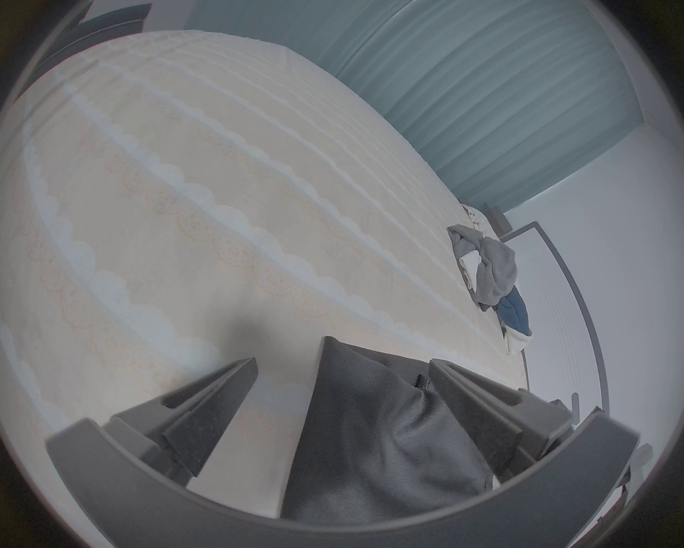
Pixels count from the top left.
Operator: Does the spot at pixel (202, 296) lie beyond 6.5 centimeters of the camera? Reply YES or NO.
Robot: YES
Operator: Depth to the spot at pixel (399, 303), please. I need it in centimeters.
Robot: The spot at pixel (399, 303) sits about 18.3 centimeters away.
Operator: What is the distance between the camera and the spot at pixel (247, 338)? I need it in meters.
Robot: About 0.089 meters from the camera.
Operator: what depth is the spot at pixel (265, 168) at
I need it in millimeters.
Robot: Around 143 millimeters.
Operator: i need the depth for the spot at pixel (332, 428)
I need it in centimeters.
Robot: Depth: 8.6 centimeters.
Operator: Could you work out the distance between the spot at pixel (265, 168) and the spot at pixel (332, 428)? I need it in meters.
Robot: Close to 0.199 meters.
